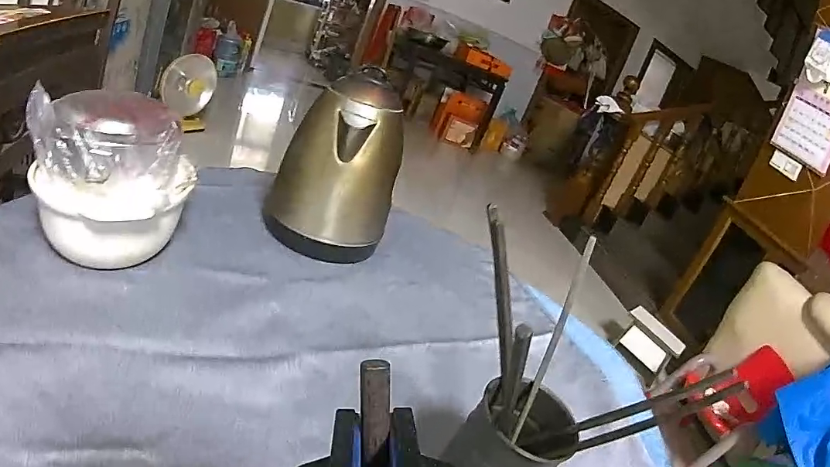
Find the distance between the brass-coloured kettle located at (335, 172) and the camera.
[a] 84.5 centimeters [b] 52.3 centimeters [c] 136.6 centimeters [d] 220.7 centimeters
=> [b]
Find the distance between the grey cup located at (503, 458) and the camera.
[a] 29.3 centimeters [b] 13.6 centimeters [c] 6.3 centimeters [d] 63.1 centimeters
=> [a]
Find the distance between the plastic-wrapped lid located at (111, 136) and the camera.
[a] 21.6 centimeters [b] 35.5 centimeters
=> [b]
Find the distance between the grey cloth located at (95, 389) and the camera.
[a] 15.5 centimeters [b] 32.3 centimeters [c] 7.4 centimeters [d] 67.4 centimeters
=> [b]
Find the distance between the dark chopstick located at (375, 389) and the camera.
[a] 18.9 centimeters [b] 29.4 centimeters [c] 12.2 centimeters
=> [c]
